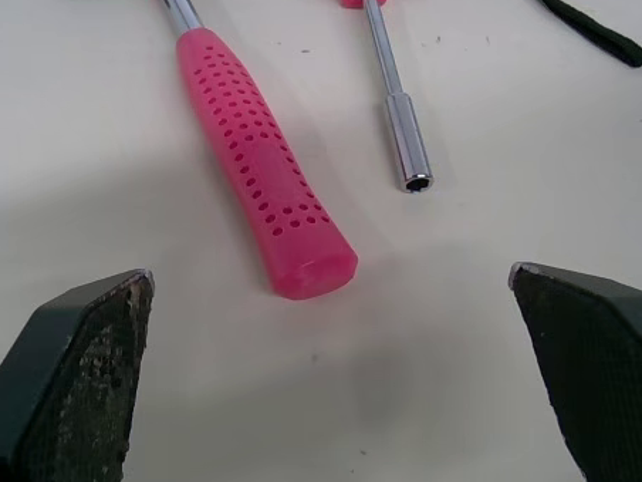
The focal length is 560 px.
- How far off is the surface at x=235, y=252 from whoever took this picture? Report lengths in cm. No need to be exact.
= 14
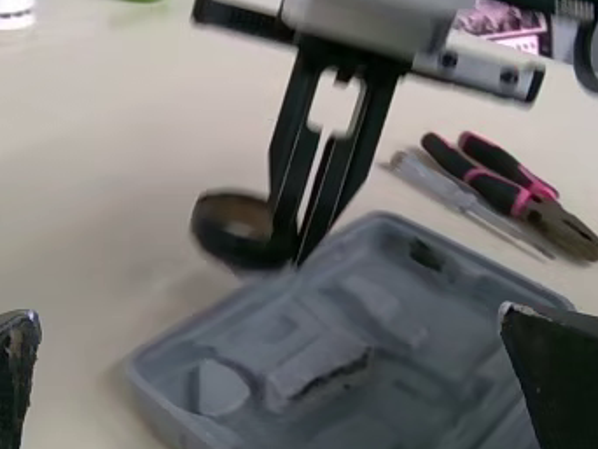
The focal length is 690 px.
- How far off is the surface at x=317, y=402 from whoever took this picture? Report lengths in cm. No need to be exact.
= 27
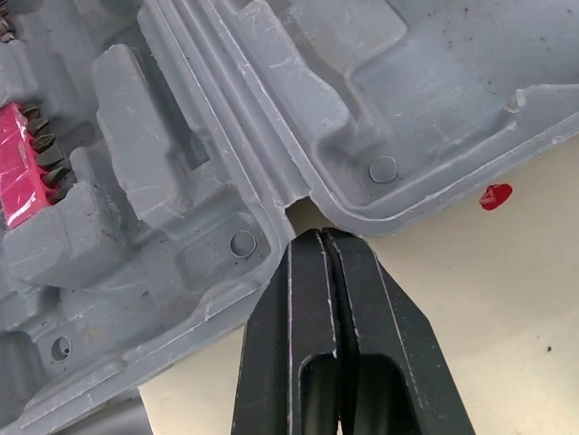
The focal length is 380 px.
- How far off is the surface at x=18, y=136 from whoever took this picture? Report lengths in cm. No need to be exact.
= 12
